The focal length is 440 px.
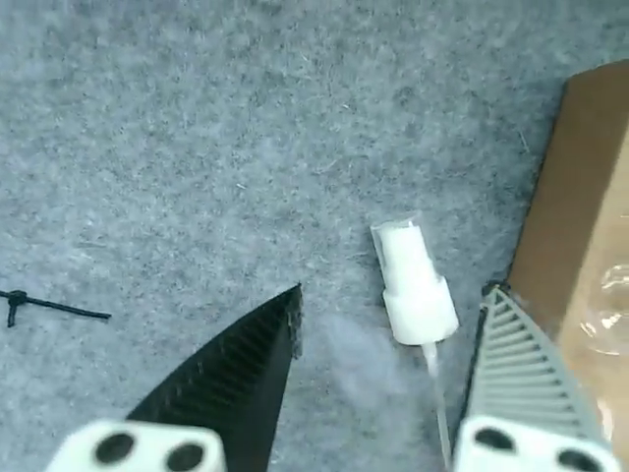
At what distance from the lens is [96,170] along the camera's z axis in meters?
0.15

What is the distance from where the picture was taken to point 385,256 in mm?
147

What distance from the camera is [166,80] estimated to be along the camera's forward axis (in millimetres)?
147

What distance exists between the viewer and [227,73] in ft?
0.48

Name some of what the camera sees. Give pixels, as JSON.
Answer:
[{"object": "black cable", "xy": [49, 306]}]

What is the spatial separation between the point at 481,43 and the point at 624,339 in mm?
120

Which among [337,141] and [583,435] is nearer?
[583,435]

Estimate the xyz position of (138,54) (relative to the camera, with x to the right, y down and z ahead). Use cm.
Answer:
(-5.7, -5.9, 14.5)

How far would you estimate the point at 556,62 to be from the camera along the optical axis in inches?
5.69

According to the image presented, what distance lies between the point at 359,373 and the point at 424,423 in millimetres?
34

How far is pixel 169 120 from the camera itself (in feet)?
0.49

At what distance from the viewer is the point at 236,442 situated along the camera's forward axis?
3.17 inches

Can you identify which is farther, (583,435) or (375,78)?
(375,78)

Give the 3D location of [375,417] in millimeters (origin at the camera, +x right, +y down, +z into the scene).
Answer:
(24, 71, 174)

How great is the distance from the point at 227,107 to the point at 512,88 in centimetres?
9.4

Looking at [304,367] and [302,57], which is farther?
[304,367]

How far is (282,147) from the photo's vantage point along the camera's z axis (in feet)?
0.50

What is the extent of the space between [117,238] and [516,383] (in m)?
0.13
